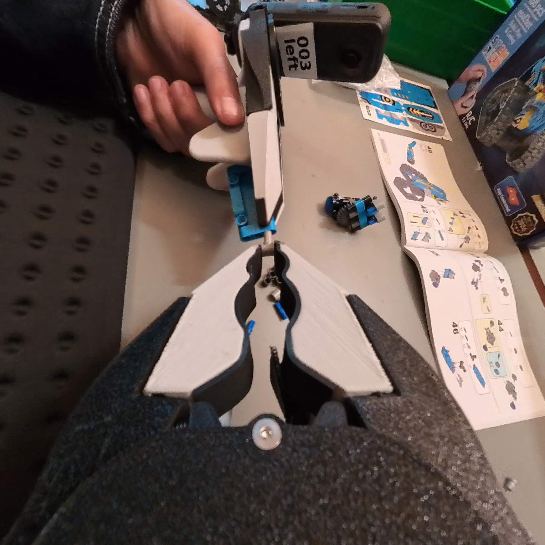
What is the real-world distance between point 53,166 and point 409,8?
51.6 centimetres

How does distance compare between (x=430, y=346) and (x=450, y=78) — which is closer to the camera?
(x=430, y=346)

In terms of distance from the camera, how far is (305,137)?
0.31m

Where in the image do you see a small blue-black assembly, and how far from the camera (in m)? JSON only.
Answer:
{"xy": [354, 211], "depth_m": 0.251}

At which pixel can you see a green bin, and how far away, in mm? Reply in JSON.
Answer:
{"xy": [424, 14], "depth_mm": 384}

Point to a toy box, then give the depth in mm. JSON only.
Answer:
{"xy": [522, 119], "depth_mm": 350}

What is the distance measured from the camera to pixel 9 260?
0.15 m

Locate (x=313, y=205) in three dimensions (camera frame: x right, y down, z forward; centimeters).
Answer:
(4.5, -7.3, 27.5)

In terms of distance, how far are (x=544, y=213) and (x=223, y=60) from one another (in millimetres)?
418

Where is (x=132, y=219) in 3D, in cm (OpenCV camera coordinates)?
(-11.7, -4.4, 21.0)

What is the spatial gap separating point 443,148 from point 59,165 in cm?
47.7

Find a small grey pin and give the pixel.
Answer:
(267, 240)

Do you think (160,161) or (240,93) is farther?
(160,161)

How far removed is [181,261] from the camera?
8.24 inches

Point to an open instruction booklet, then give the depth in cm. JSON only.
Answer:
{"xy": [450, 265], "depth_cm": 28.2}

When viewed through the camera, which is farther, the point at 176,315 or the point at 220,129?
the point at 220,129

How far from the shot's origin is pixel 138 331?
0.594 ft

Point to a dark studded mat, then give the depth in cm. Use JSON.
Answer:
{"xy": [34, 232], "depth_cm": 16.0}

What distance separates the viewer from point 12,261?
151 millimetres

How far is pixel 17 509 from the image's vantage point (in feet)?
0.39

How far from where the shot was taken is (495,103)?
38.5 centimetres

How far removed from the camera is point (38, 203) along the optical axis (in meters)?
0.17

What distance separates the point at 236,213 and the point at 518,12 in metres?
0.53
